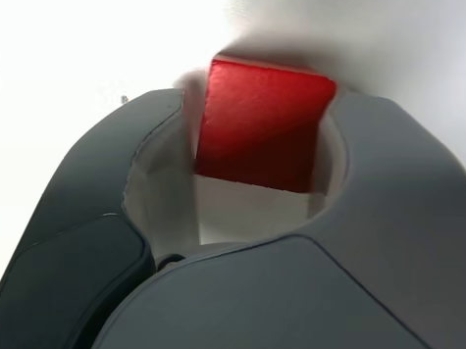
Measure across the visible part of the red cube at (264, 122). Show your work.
True size ≈ 3.8 cm
Opposite edges: (254, 184), (275, 66)
Size in pixels = sqrt((275 - 254)^2 + (184 - 66)^2) = 120 px
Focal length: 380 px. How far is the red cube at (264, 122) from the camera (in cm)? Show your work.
Depth = focal length * true size / size in pixels = 380 * 3.8 / 120 = 12.0 cm
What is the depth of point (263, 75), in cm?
11.6
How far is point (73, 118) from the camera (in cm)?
17.3
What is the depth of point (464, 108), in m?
0.15
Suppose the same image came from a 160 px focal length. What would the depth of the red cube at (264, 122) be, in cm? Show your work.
Depth = focal length * true size / size in pixels = 160 * 3.8 / 120 = 5.1 cm
